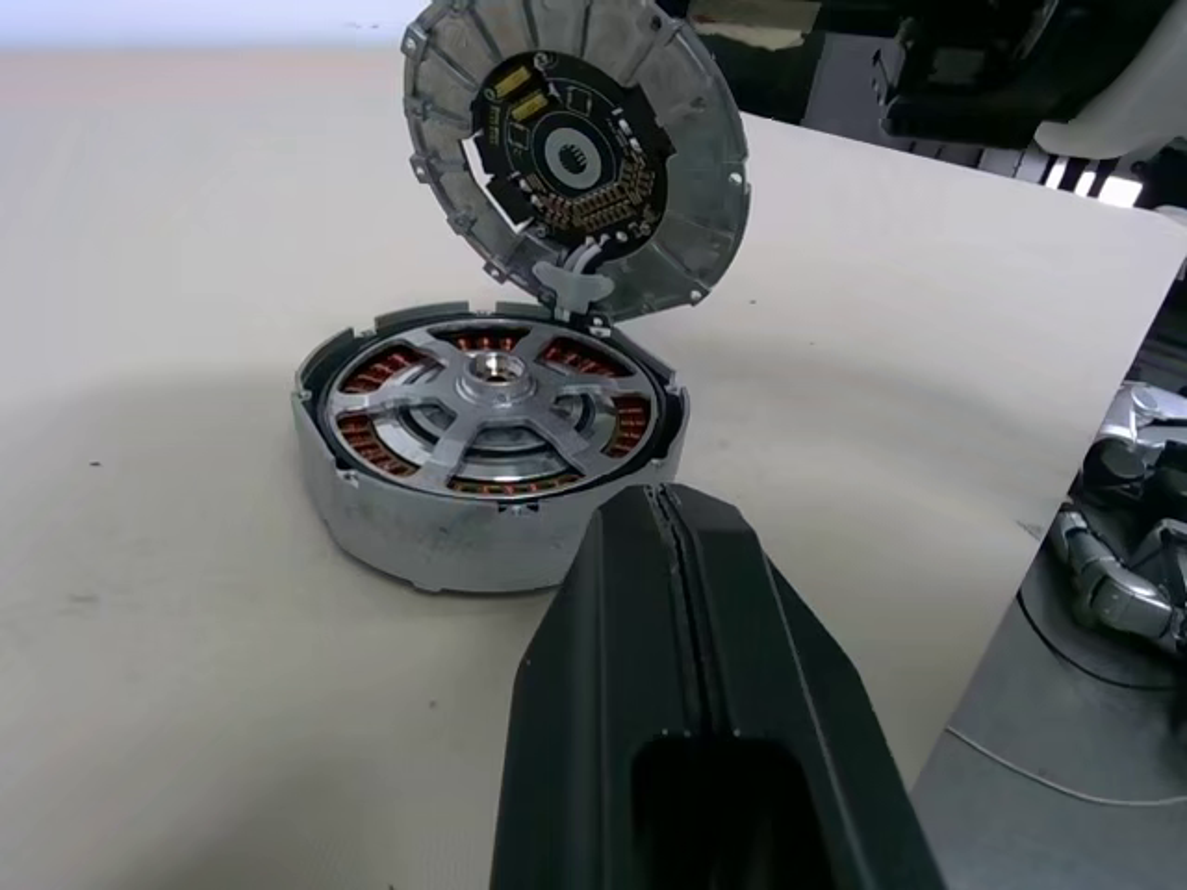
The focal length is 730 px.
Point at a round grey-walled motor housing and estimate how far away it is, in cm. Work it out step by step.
Position in the image: (468, 538)
Edges: (301, 448), (679, 448)
Size in pixels = 679 - 301 = 378 px
Real size ≈ 8.4 cm
Depth = focal length × real size / size in pixels = 730 × 8.4 / 378 = 16.2 cm
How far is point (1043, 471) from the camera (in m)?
0.221
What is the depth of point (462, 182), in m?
0.181
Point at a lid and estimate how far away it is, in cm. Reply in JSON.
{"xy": [579, 139], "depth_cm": 16.2}
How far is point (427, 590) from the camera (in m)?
0.159
